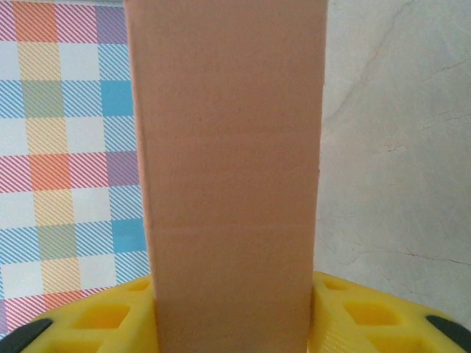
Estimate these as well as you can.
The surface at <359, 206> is 0 cm above the table.
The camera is 17 cm above the table.
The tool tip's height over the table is 15 cm.
